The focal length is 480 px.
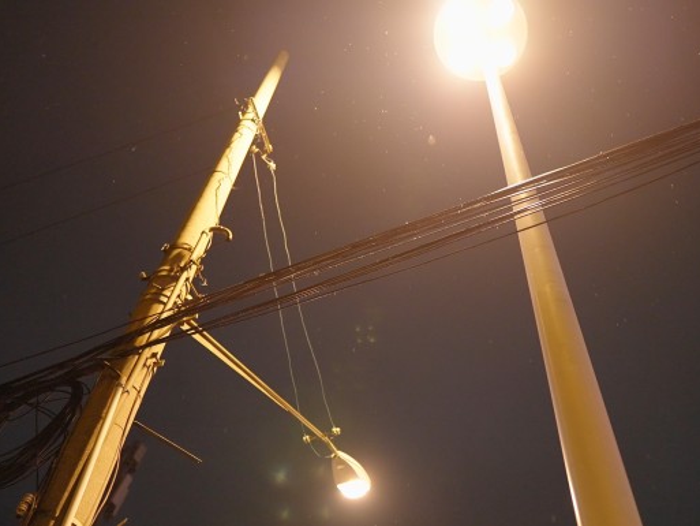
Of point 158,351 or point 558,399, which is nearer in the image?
point 558,399

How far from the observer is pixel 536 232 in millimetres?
3500

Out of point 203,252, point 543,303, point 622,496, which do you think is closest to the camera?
point 622,496

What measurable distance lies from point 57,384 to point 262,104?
4086mm

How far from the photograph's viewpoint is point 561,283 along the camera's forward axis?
312 cm

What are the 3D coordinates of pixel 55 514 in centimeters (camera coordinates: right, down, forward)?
(-173, 149, 304)

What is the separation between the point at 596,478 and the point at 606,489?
6 cm

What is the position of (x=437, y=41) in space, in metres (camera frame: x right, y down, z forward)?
(1.23, -3.10, 6.66)

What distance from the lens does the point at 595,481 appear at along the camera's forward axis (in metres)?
2.12

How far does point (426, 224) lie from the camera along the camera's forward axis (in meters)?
3.58

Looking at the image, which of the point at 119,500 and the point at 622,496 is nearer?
the point at 622,496

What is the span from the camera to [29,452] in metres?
4.16

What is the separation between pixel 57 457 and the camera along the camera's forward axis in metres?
3.29

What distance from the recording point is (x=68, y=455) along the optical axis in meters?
3.25

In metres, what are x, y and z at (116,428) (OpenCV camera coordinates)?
(-1.55, 1.11, 3.41)

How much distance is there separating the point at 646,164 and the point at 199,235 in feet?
12.2

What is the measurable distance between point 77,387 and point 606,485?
3.80m

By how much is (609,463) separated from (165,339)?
2.97 metres

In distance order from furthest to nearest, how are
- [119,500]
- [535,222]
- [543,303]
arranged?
[119,500], [535,222], [543,303]

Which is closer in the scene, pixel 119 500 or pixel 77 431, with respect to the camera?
pixel 77 431

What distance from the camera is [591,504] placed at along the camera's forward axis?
6.75 ft

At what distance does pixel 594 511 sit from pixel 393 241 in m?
2.19

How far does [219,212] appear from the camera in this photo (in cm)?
486
